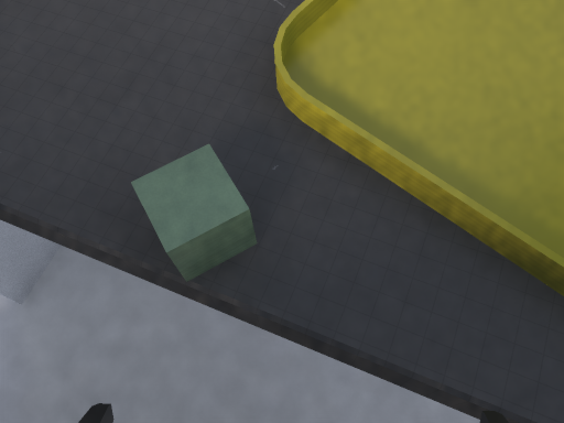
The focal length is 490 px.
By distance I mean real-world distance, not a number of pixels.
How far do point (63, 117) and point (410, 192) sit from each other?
0.172 metres

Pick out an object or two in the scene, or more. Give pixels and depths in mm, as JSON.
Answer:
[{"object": "block", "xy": [196, 212], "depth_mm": 179}]

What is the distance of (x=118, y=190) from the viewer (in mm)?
223

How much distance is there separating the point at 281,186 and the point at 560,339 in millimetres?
127

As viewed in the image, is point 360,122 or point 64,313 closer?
point 360,122

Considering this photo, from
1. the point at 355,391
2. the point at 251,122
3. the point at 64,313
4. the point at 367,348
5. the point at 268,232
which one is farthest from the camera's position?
the point at 64,313

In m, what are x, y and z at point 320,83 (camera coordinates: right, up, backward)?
(0.019, 0.063, -0.242)

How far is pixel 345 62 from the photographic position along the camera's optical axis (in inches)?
9.74

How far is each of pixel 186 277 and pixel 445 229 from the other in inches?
4.35

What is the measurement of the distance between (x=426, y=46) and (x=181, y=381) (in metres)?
0.928

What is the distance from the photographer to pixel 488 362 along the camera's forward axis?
7.25 inches

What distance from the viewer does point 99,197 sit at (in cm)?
22.2

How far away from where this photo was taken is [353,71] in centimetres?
24.5

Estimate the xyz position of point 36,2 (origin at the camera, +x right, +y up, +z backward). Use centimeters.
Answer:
(-14.0, 11.9, -28.0)

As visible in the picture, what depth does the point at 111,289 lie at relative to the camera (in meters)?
1.112

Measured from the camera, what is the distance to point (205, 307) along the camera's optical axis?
108.4 centimetres

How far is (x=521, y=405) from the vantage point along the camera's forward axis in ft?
0.581

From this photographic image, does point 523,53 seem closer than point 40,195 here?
No
